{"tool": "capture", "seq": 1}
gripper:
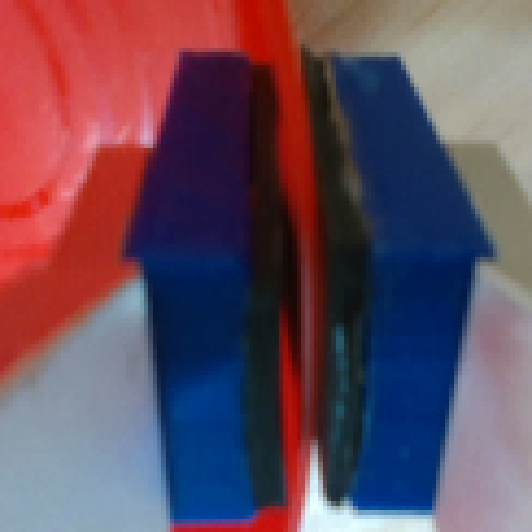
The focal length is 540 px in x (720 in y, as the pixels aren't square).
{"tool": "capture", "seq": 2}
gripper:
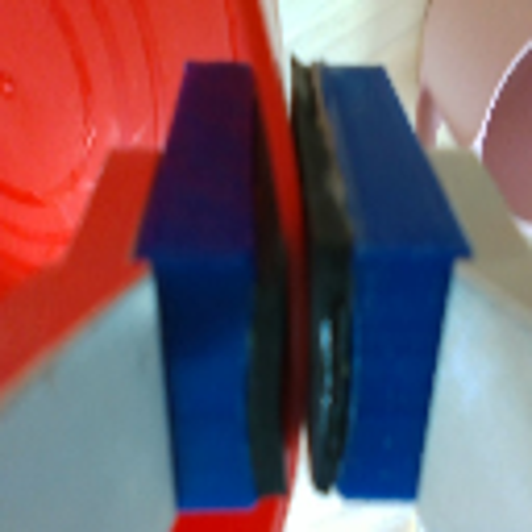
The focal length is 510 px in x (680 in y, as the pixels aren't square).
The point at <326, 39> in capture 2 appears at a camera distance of 12.0in.
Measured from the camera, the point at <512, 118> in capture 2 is 12.5in away.
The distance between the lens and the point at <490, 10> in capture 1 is 4.2in.
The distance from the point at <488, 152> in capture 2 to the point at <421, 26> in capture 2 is 2.7in.
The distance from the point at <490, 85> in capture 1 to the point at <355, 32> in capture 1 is 1.2in.
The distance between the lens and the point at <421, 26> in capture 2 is 12.1in.
